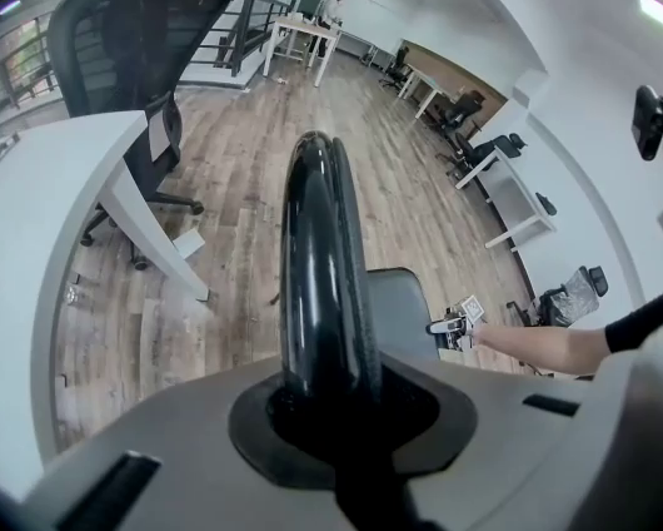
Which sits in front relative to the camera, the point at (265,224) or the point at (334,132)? point at (265,224)
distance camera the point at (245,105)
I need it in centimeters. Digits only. 134
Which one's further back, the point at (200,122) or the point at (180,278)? point at (200,122)
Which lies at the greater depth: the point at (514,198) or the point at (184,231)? point at (514,198)
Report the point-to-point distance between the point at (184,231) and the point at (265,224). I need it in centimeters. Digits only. 41
